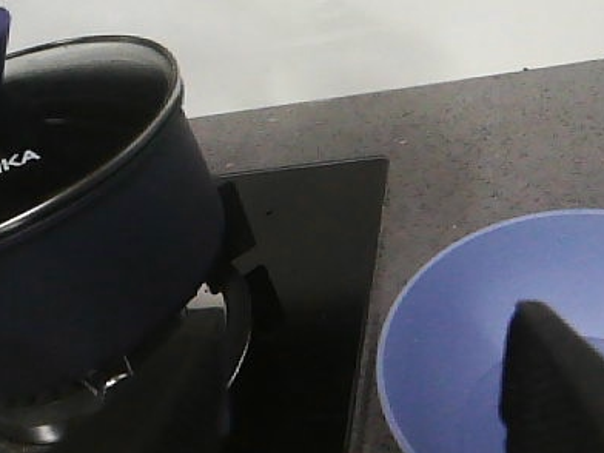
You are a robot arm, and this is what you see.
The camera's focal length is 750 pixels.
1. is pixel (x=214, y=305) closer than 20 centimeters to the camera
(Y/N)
N.
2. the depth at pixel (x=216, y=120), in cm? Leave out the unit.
64.1
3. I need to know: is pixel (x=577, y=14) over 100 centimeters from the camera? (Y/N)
N.
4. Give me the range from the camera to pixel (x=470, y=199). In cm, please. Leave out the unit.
47.3
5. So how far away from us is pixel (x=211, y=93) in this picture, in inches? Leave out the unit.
25.0
